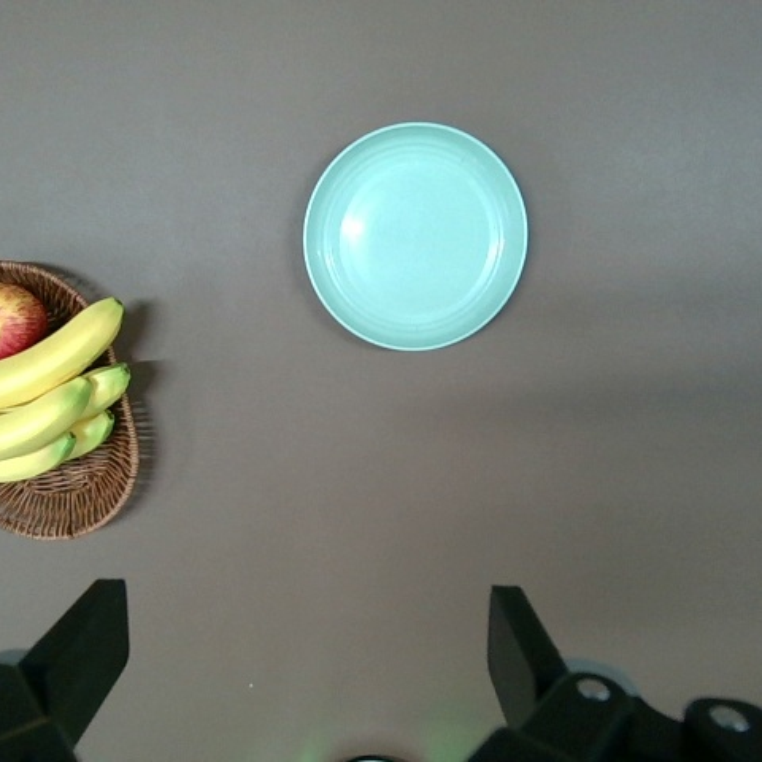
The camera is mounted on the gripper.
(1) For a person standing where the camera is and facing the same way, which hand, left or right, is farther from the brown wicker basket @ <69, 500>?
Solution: right
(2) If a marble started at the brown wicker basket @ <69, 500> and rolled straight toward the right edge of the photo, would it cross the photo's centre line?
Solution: yes
